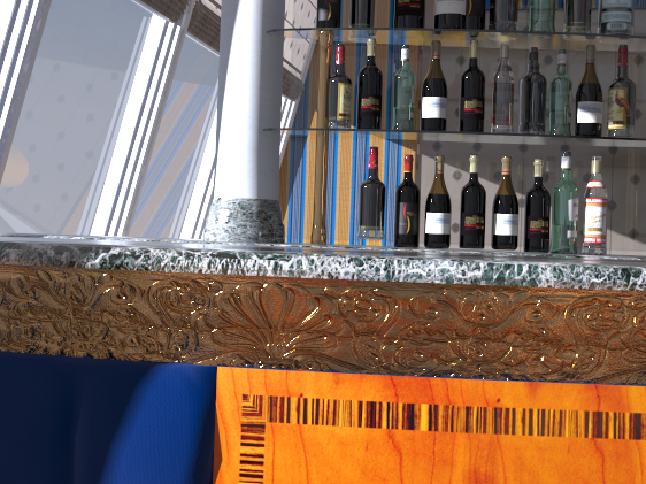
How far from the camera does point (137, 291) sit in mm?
1407

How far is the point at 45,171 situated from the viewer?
85.8ft

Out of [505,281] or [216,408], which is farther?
[216,408]

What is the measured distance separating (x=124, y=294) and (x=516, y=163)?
1612 mm

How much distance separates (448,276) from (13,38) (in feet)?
9.38

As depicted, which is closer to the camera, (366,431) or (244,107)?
(366,431)

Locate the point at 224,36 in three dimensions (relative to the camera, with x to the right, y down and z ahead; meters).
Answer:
(-0.27, -0.56, 2.75)

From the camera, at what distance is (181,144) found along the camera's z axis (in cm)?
2865

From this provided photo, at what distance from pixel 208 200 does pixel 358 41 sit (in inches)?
161

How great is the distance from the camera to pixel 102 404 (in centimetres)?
146

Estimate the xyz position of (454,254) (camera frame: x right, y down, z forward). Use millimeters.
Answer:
(229, 22, 1792)

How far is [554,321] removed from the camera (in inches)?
54.4

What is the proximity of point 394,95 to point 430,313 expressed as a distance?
136 cm

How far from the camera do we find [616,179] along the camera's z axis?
2.79 meters

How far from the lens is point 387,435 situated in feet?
4.71

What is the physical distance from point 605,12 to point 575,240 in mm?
597

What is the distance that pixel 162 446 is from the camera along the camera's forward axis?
1.45 m

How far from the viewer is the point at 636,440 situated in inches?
56.6

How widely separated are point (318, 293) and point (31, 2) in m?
2.79

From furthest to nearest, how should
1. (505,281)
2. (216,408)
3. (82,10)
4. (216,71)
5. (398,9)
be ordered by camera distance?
1. (216,71)
2. (82,10)
3. (398,9)
4. (216,408)
5. (505,281)

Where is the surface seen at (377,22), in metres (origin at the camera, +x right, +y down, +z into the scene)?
(0.15, -0.60, 2.78)

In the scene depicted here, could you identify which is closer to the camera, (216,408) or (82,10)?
(216,408)

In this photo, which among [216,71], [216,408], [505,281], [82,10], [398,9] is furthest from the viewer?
[216,71]
